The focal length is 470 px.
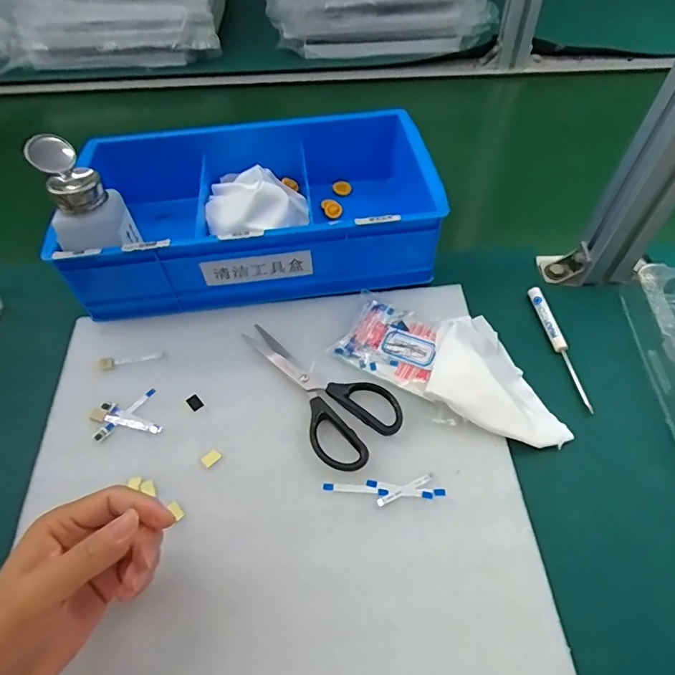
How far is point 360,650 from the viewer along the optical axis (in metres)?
0.30

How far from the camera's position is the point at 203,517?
351 millimetres

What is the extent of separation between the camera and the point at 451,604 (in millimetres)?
312

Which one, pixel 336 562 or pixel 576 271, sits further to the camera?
pixel 576 271

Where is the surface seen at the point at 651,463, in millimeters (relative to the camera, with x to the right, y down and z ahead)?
(244, 98, 364)

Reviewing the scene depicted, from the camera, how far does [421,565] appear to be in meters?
0.33

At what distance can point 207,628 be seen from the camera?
31.5cm

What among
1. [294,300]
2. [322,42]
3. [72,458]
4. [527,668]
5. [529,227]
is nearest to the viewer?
[527,668]

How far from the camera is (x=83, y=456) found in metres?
0.38

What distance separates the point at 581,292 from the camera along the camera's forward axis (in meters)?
0.46

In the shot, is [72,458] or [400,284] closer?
[72,458]

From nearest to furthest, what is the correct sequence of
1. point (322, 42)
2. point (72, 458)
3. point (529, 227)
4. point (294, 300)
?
point (72, 458) < point (294, 300) < point (322, 42) < point (529, 227)

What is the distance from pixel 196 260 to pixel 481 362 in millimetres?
260

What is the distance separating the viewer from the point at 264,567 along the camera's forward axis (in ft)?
1.09

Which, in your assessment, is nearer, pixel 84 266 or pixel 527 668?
pixel 527 668

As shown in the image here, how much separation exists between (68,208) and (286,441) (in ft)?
0.85

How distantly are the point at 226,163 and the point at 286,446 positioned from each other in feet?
1.12

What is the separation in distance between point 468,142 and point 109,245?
2.096ft

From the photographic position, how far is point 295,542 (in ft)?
1.11

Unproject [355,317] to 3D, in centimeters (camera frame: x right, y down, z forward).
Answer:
(1.6, -1.8, 42.9)

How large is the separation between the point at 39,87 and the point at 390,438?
93.2 cm

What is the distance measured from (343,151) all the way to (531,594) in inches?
18.55

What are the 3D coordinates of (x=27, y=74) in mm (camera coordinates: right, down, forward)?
(-547, -465, 827)
